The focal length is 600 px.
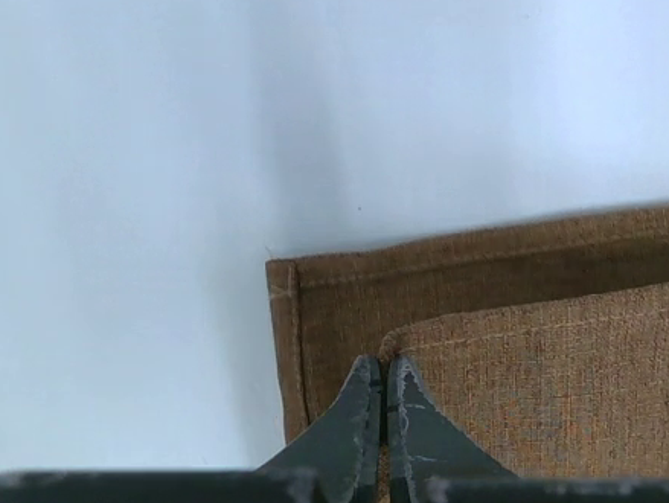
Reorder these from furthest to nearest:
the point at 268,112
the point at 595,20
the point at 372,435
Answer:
the point at 268,112 → the point at 595,20 → the point at 372,435

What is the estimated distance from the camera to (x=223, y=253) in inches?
7.65

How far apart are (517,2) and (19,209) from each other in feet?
0.56

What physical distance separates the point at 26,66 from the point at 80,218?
0.05m

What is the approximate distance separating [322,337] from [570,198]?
87 millimetres

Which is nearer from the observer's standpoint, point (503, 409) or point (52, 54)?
point (503, 409)

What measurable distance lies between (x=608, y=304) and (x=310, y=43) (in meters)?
0.12

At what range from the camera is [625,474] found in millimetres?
171

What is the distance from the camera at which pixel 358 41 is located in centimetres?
17.5

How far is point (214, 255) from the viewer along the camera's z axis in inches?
7.68

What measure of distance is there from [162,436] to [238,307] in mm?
57

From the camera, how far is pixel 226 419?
20.2 centimetres

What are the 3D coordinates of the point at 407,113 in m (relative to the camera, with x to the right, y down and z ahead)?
(0.021, -0.040, 0.174)

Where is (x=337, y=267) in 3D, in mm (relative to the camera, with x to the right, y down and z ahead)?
(1, 5, 185)

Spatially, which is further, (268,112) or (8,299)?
(8,299)

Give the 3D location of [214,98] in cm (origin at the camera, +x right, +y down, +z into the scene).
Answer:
(-3.6, -4.6, 18.8)

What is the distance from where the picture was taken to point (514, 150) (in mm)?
168

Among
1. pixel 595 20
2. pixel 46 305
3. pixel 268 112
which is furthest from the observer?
pixel 46 305

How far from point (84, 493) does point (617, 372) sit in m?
0.17

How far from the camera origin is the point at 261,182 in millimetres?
188

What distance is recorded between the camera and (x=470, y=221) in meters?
0.17

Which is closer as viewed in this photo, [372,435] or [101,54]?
[372,435]

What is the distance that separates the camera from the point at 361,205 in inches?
7.12
